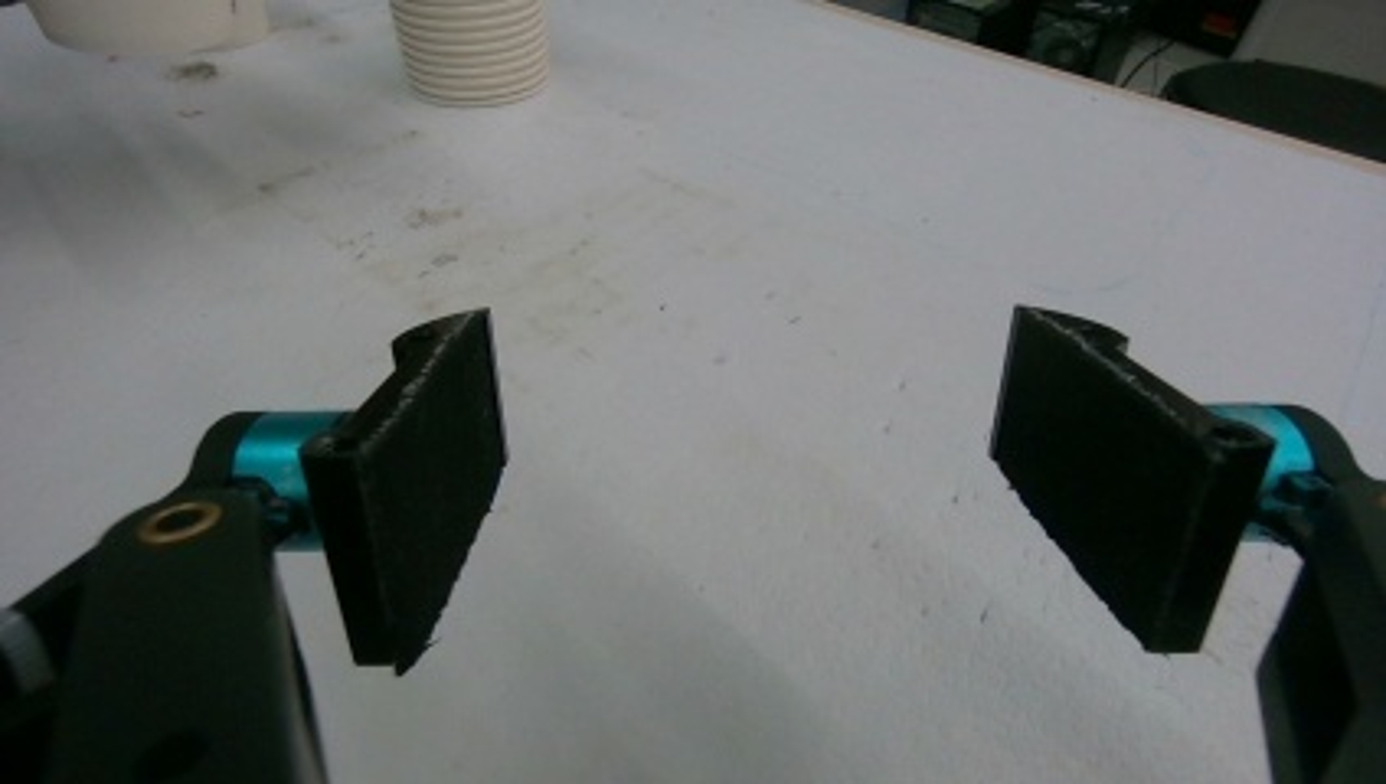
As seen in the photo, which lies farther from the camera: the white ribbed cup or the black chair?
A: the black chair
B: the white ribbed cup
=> A
